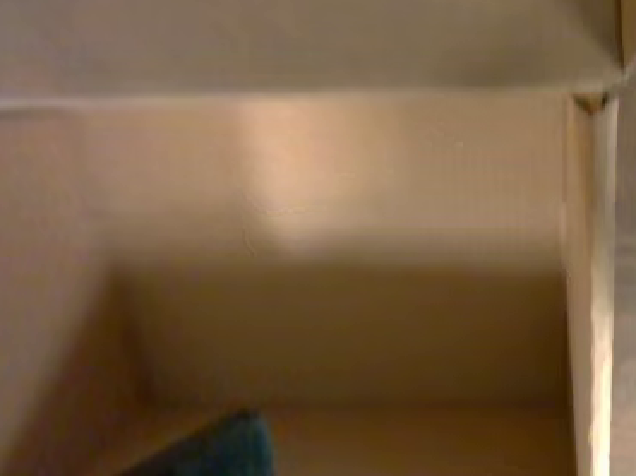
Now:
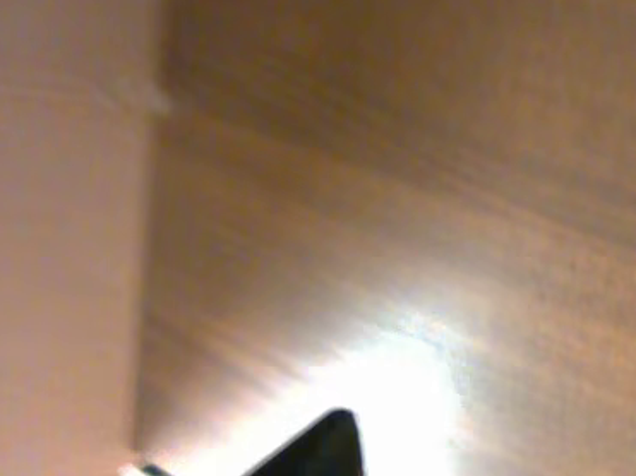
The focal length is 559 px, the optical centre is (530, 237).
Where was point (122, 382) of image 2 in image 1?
out of view
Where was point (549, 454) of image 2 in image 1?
out of view
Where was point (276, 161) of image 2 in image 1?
out of view
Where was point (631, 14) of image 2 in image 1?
out of view
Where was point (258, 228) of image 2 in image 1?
out of view
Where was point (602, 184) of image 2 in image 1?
[423, 186]
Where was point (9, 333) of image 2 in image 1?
out of view
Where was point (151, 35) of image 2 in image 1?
out of view
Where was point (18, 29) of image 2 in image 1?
out of view
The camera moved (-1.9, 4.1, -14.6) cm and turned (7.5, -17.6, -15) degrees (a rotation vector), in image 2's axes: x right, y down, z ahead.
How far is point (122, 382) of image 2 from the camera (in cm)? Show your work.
In image 1: out of view, so can't triangulate
Estimated depth ≈ 58.2 cm
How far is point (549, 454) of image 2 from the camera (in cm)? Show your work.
In image 1: out of view, so can't triangulate
Estimated depth ≈ 40.1 cm
